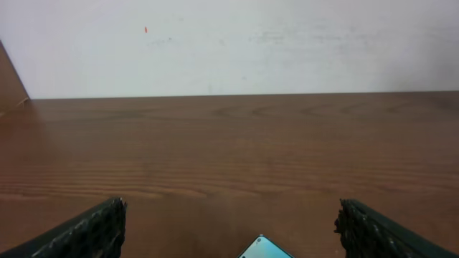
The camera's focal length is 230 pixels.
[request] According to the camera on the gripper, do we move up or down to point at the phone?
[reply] Down
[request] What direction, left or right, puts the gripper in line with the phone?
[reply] Right
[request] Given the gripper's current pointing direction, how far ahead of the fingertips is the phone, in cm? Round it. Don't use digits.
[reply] Ten centimetres
